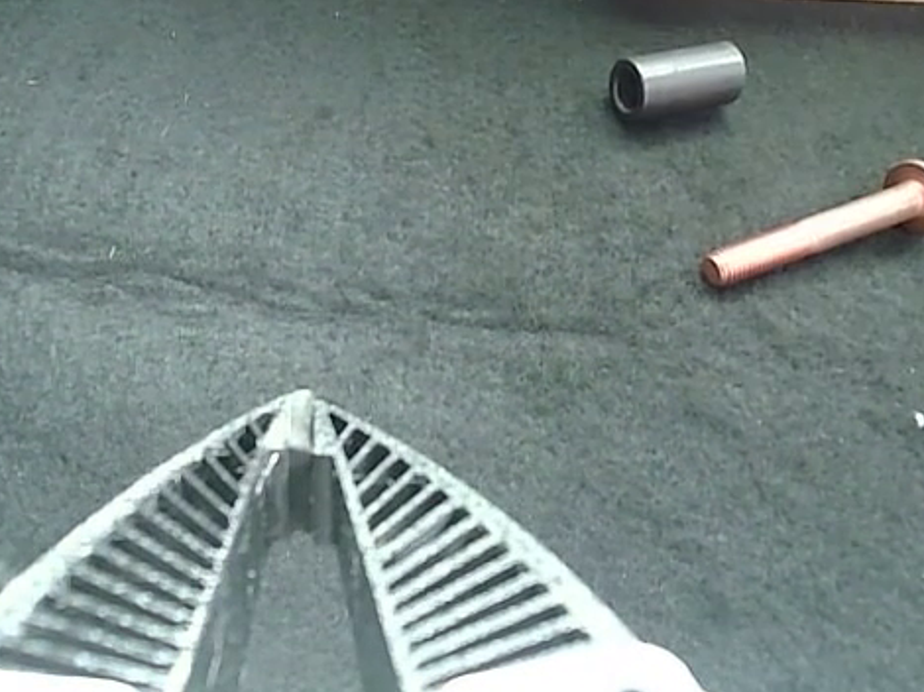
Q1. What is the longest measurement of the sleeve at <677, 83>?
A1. Around 1.4 inches, longest side.

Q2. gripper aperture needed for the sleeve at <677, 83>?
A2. Close to 0.7 inches.

